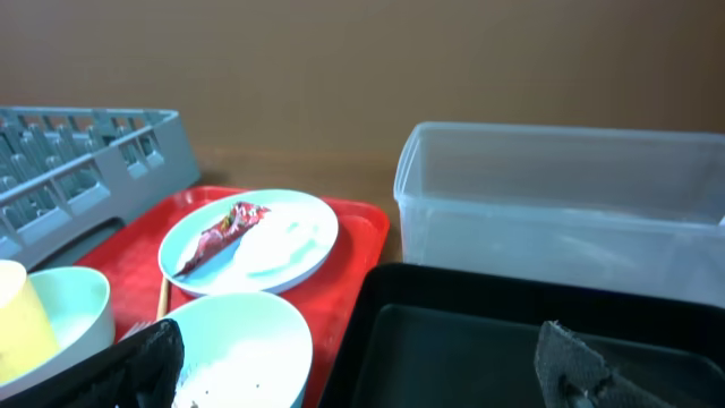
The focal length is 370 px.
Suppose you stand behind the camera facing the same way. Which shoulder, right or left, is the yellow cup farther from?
right
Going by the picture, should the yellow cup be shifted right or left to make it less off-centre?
right
